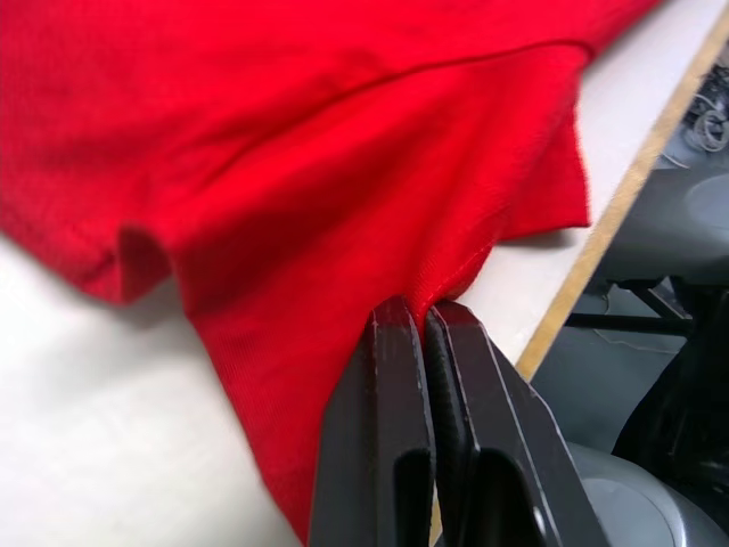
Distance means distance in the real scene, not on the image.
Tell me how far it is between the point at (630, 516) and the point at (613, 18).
They're about 0.239 m apart.

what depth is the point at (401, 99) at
It's roughly 0.123 m from the lens.

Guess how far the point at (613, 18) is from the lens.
0.155 m or so.

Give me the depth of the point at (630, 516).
Depth: 0.234 m.

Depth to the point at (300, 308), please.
Around 0.101 m.

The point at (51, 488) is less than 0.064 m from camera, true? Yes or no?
No

